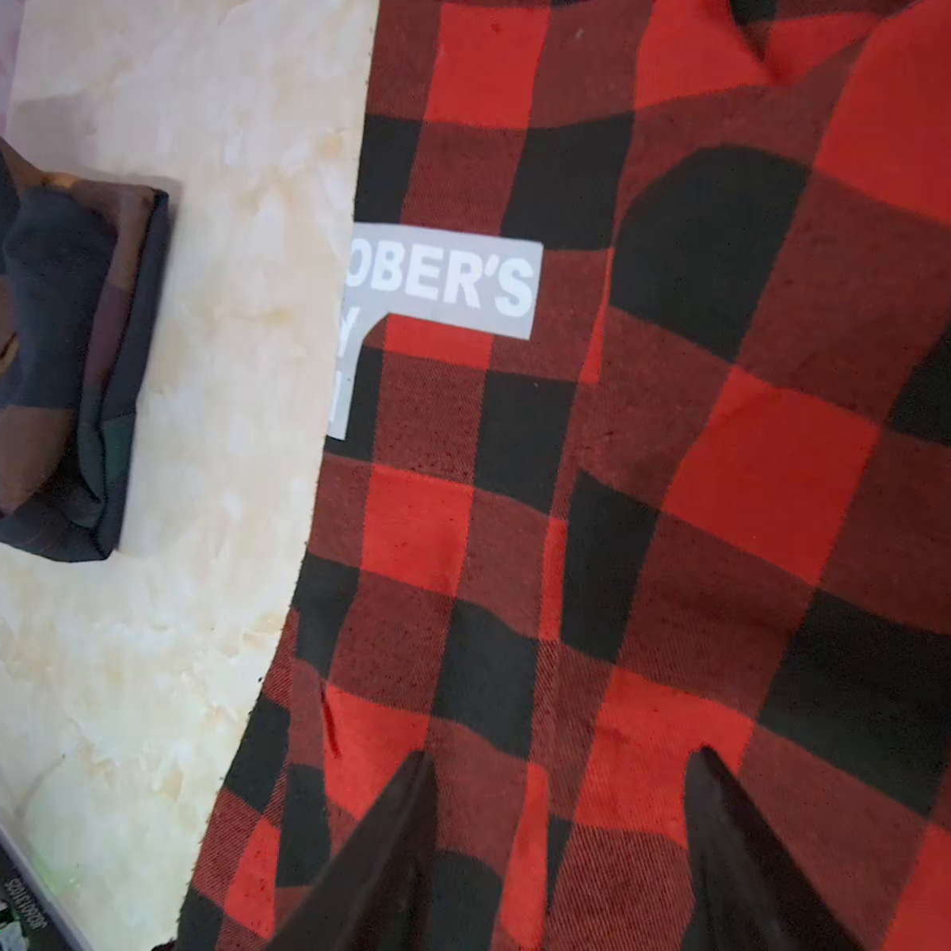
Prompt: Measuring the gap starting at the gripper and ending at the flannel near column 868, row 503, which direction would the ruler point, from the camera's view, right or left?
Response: right

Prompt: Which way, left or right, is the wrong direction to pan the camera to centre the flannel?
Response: left

